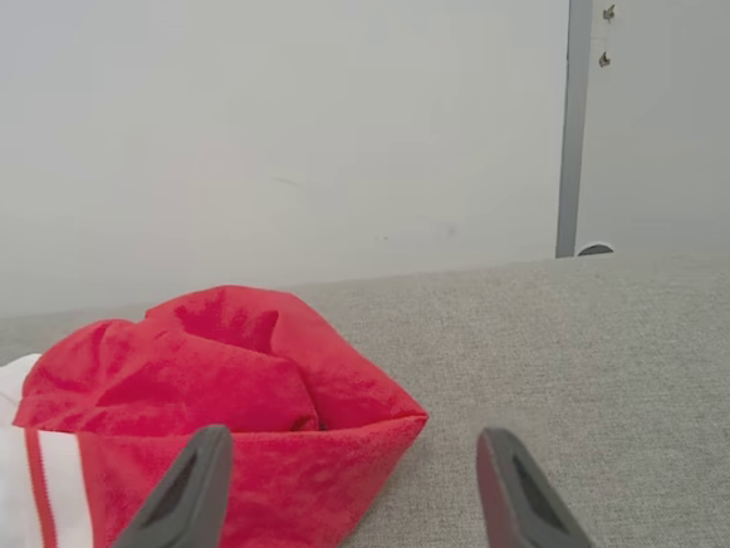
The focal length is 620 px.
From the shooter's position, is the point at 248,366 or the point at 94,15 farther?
the point at 94,15

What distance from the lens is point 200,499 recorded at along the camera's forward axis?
0.278ft

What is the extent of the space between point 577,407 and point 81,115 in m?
0.505

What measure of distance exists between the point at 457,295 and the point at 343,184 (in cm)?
25.7

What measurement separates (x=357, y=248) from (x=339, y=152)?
91mm

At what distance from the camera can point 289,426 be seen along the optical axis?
0.202 meters

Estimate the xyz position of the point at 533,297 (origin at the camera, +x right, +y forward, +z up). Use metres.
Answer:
(0.095, 0.355, -0.013)

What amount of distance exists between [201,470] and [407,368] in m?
0.210

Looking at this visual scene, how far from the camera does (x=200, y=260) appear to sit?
62.4cm

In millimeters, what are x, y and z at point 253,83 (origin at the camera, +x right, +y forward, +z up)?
(-96, 566, 161)

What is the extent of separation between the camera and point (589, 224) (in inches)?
25.83

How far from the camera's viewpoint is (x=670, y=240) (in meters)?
0.660

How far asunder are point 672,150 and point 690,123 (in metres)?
0.026

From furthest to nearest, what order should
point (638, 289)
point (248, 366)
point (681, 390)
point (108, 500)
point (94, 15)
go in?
point (94, 15)
point (638, 289)
point (681, 390)
point (248, 366)
point (108, 500)

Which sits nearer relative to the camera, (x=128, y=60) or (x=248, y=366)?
(x=248, y=366)

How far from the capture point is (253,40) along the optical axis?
0.553m

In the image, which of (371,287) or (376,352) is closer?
(376,352)

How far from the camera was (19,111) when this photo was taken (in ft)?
1.870

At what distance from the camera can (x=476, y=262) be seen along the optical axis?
62.4 cm

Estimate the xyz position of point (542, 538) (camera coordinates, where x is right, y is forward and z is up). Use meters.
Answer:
(0.023, 0.077, -0.034)

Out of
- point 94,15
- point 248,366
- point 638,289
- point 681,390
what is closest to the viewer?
point 248,366

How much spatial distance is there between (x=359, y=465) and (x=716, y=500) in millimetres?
122

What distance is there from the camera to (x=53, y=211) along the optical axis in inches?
23.79
